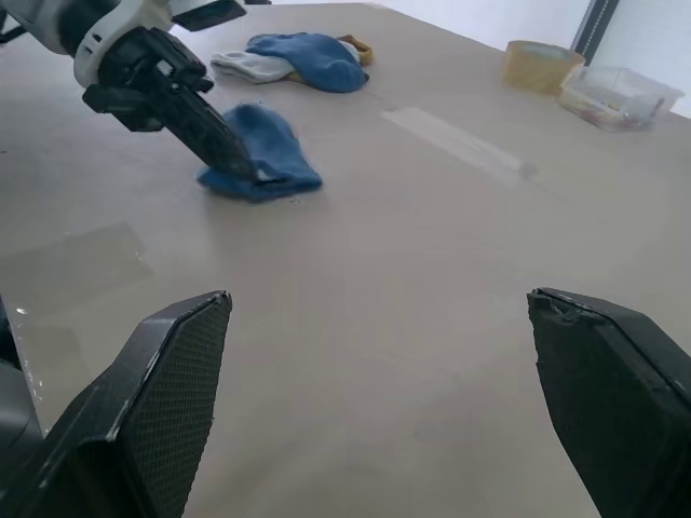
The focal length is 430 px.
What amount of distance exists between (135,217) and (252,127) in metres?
0.13

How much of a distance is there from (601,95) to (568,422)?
2.032 ft

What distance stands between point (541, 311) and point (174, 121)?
0.26 m

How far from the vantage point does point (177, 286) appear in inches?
9.39

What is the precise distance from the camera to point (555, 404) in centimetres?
8.4

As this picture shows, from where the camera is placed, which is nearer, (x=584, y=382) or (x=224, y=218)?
(x=584, y=382)

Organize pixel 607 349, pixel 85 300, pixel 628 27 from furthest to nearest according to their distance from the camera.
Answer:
pixel 628 27 > pixel 85 300 > pixel 607 349

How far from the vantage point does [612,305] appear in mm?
79

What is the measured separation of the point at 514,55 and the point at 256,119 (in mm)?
447

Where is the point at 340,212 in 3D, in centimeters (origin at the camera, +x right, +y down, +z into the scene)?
(0.0, -3.3, 30.7)

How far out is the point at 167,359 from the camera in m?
0.07

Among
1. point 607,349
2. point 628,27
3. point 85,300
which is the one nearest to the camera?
point 607,349

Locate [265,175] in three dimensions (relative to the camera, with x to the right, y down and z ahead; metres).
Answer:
(-0.055, -0.060, 0.307)

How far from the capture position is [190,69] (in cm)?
27.2

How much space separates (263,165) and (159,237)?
0.09 metres

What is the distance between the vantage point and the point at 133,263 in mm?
248

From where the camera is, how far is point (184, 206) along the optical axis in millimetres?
295

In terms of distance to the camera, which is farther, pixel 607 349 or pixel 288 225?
pixel 288 225

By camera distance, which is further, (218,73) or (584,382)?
(218,73)

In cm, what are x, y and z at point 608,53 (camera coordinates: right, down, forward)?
(51.6, -39.6, 80.5)

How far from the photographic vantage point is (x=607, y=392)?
0.223ft

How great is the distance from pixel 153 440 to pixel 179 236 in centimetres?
22.6

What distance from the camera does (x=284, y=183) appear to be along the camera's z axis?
0.31m
